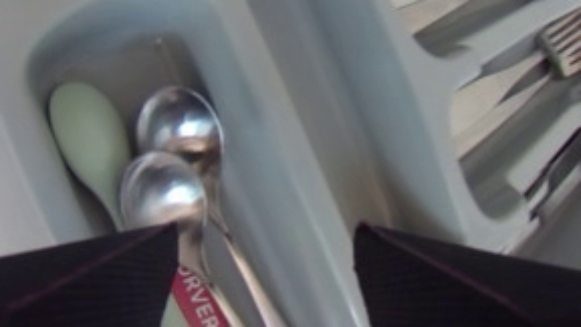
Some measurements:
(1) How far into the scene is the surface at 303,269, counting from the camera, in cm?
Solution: Its depth is about 14.2 cm.
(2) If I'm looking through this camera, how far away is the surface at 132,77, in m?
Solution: It's about 0.145 m away.
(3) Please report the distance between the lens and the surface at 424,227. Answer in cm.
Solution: About 16.1 cm from the camera.
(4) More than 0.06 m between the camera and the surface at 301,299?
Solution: Yes
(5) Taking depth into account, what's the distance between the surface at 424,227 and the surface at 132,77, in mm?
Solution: The distance is about 115 mm.
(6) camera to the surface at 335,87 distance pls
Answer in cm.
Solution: 16.4 cm or so.
